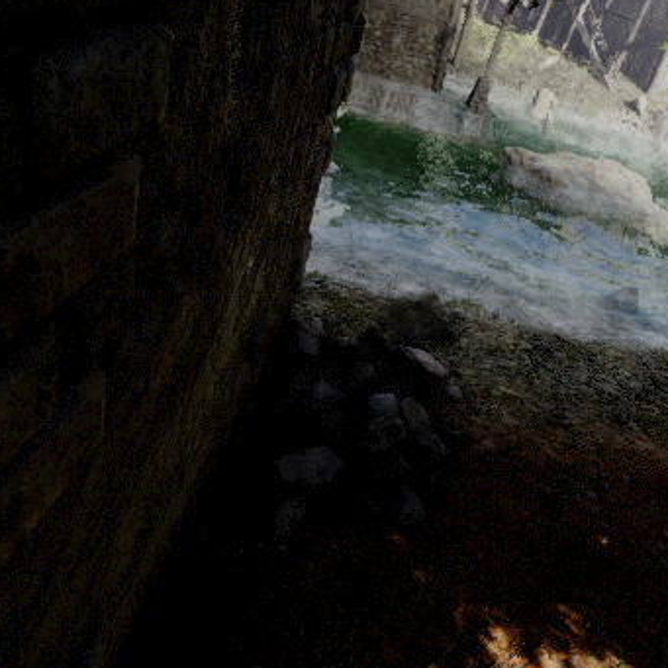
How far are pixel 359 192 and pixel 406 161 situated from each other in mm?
4552

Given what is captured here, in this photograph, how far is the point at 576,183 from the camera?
20299 millimetres

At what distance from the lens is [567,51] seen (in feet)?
121

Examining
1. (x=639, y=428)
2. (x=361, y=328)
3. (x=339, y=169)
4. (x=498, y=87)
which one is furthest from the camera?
(x=498, y=87)

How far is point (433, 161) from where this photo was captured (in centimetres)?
2319

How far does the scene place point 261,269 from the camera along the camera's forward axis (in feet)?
17.3

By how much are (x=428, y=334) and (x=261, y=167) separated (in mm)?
7095

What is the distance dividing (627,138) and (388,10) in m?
13.9

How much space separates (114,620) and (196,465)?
131 cm

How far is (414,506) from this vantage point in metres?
6.32

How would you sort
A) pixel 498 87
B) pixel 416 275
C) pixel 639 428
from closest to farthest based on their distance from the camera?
pixel 639 428 → pixel 416 275 → pixel 498 87

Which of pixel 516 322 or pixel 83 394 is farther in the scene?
pixel 516 322

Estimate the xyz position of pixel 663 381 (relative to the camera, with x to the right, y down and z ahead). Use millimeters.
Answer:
(6112, 862, 11008)

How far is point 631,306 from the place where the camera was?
1491 centimetres

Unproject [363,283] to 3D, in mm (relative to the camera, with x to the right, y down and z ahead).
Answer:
(639, -1080, 12890)

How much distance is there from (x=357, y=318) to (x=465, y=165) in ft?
48.3

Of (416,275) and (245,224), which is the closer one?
(245,224)

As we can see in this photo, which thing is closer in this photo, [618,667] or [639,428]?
[618,667]

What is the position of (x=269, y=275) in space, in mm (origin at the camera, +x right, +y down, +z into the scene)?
(-566, -551, 5809)

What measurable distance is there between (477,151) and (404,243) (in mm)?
11157

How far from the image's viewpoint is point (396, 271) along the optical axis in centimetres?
1409

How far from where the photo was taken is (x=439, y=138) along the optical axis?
25.6 meters

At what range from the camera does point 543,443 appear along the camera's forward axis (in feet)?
26.2
